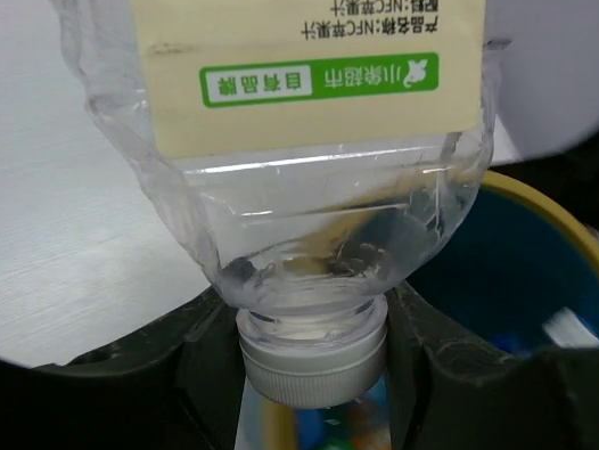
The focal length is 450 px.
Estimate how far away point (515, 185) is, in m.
0.277
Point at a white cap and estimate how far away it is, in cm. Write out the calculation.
Pixel: (302, 377)
Endpoints: (247, 376), (385, 350)
Apparent span = √((385 - 247)² + (376 - 350)²) = 140 px
True span ≈ 3.5 cm
Distance from the camera = focal length · true span / apparent span = 450 · 3.5 / 140 = 11.2 cm
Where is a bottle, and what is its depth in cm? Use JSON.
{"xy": [302, 234], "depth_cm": 8.9}
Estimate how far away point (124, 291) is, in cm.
42.4
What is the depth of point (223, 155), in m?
0.075
